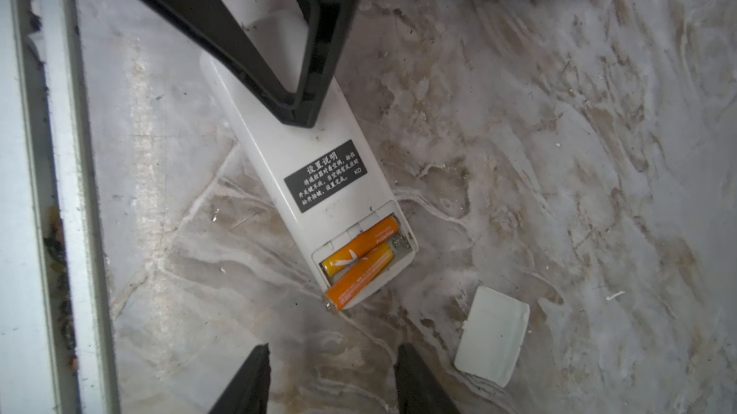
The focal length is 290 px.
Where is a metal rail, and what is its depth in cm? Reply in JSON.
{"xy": [10, 208], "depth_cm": 12.1}
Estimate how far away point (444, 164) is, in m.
0.17
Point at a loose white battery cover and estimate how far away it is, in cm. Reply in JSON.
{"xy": [491, 337], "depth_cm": 17.7}
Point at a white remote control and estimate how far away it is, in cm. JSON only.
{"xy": [299, 151], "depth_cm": 13.1}
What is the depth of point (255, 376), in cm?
7.7
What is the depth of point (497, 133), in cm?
17.9
